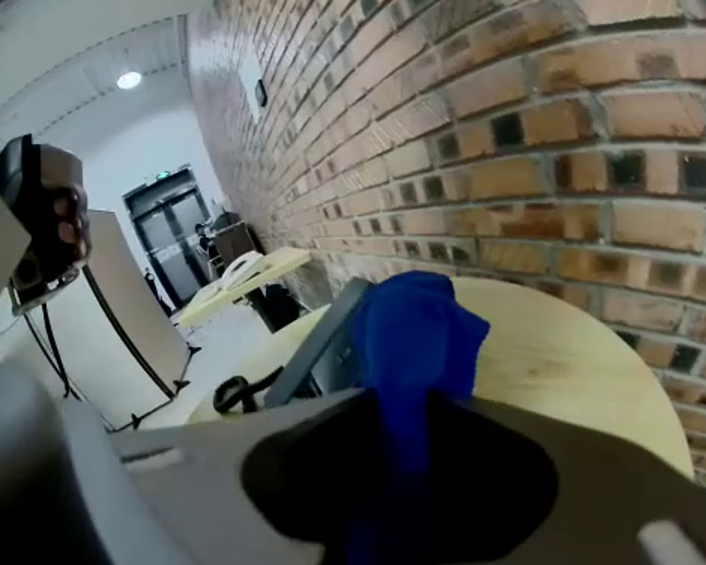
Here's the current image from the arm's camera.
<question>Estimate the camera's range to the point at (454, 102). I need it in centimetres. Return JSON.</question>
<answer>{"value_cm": 24.6}</answer>
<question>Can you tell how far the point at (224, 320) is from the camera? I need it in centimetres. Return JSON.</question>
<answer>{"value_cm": 311.8}</answer>
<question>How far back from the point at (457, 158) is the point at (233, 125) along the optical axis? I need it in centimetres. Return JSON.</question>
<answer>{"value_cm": 108.7}</answer>
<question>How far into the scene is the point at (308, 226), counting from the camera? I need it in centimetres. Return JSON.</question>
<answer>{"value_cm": 100.4}</answer>
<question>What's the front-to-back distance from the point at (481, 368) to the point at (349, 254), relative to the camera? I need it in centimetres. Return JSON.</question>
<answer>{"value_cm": 58.6}</answer>
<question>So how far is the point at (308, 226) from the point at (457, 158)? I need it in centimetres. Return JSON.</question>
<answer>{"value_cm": 79.6}</answer>
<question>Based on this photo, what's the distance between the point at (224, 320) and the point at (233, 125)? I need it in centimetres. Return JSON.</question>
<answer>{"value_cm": 255.2}</answer>
